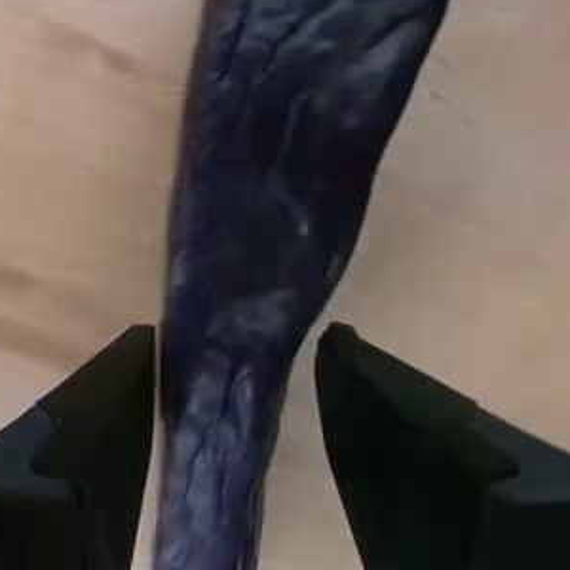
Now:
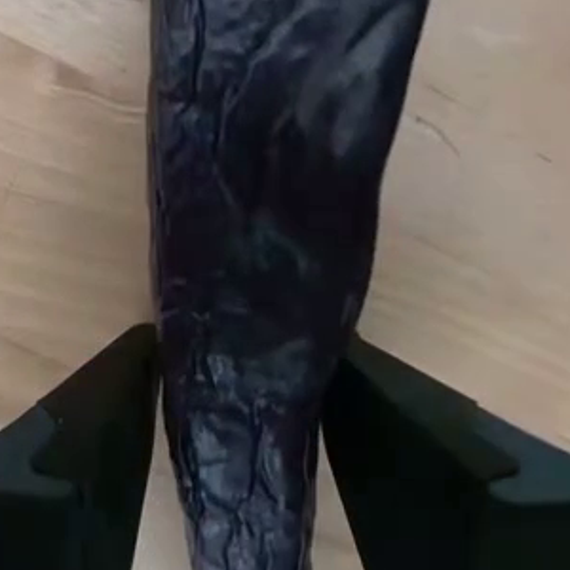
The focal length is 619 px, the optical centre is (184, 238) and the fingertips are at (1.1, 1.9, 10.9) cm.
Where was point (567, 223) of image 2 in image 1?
[567, 188]
